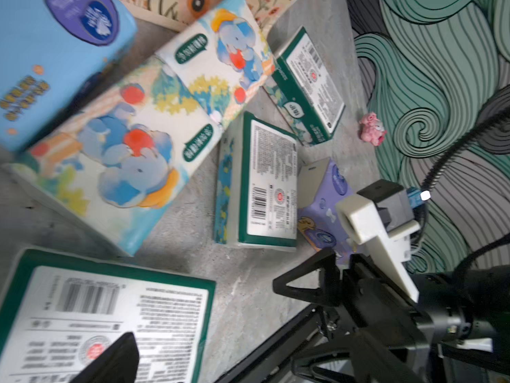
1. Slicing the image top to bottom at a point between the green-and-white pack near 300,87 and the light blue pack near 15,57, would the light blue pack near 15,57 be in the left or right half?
left
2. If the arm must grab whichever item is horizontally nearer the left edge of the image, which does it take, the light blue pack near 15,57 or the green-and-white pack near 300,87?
the light blue pack
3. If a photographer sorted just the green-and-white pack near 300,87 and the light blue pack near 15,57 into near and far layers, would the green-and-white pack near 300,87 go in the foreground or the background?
the background
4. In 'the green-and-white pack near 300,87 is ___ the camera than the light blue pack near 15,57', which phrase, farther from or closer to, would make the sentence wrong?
closer to
